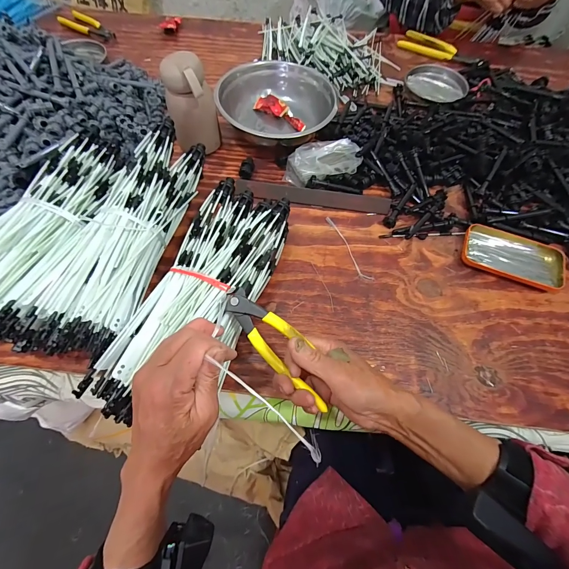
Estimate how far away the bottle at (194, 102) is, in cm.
49.9
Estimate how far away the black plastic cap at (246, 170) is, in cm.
53.4
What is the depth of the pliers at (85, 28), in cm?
73.9
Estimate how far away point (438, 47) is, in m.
0.722
